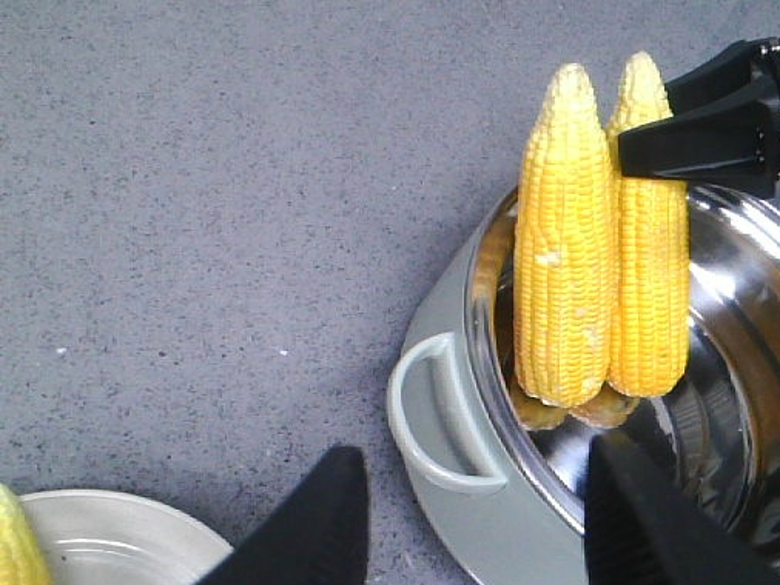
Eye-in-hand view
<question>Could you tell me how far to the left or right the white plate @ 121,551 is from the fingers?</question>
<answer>16.1 cm to the left, roughly.</answer>
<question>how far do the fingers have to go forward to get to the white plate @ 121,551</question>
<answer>Close to 18.9 cm.</answer>
